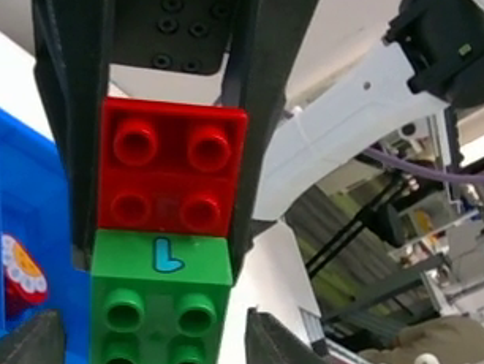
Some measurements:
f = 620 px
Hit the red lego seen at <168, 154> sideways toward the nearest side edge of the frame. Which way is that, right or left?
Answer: left
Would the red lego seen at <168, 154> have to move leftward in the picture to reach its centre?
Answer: no
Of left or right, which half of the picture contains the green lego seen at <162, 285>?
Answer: left
